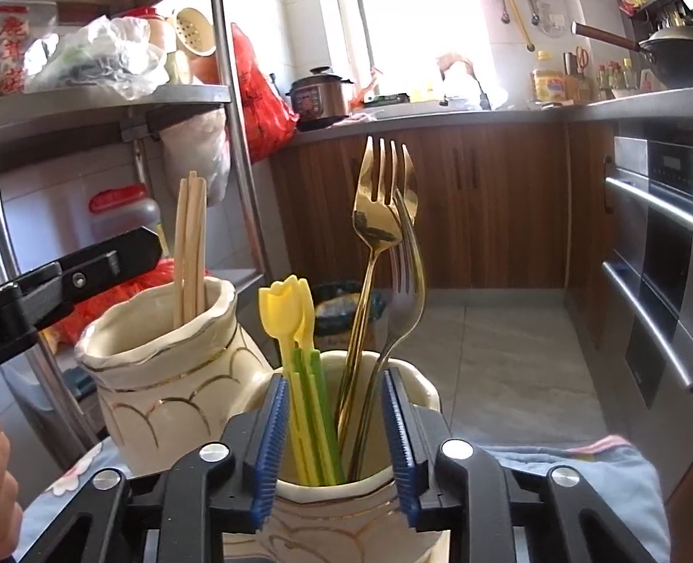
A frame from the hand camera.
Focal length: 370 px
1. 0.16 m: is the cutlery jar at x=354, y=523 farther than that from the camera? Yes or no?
No.
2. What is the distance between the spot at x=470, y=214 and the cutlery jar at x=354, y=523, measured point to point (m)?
1.362 m.
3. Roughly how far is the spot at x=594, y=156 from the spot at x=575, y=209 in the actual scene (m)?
0.315 m.
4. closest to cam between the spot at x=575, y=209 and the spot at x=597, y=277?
The spot at x=597, y=277.
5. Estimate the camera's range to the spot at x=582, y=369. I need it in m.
0.980 m.
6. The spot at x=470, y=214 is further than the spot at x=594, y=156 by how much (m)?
0.505 m.
